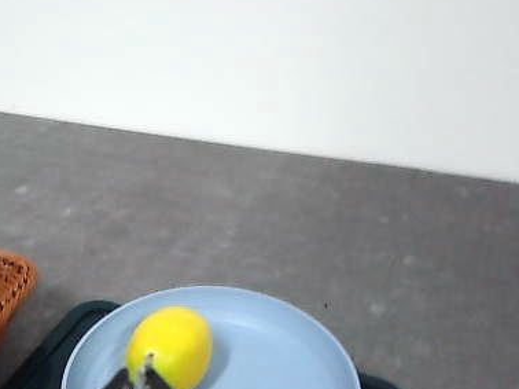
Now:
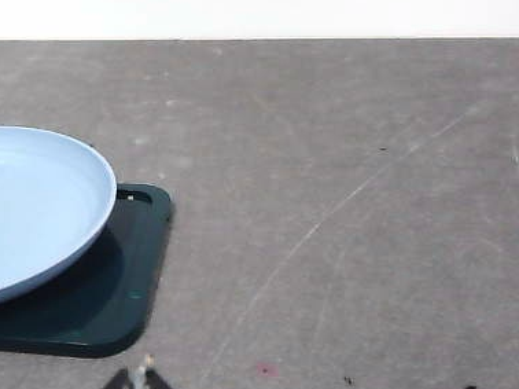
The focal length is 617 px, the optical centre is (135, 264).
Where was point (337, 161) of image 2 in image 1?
out of view
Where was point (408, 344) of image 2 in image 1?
out of view
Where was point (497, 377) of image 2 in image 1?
out of view
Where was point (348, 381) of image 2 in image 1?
out of view
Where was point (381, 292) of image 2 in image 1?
out of view
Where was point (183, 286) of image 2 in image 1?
out of view
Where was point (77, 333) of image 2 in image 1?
out of view
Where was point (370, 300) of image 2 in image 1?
out of view
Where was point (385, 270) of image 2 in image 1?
out of view
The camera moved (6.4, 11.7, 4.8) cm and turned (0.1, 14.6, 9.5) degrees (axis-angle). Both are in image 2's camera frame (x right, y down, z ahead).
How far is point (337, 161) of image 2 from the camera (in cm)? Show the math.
In image 1: out of view, so can't triangulate
Estimated depth ≈ 45.8 cm
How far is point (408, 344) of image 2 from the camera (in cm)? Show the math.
In image 1: out of view, so can't triangulate
Estimated depth ≈ 30.2 cm
